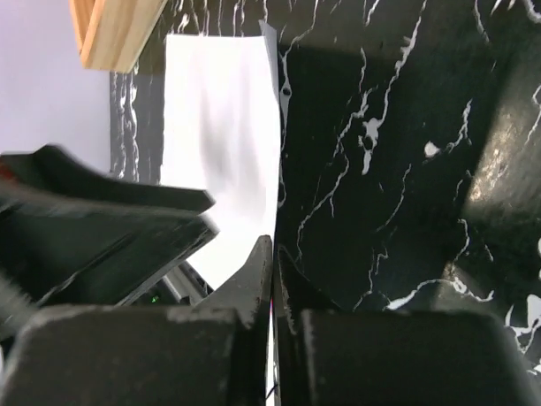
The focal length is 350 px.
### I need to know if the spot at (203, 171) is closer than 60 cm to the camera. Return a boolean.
True

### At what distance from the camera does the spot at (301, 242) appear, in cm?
Around 21.3 cm

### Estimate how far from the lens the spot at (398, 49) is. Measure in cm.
Around 14.8 cm

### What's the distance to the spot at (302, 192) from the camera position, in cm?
Around 20.7 cm

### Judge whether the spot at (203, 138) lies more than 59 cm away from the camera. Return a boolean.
False

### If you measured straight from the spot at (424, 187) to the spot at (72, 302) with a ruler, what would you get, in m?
Around 0.161 m

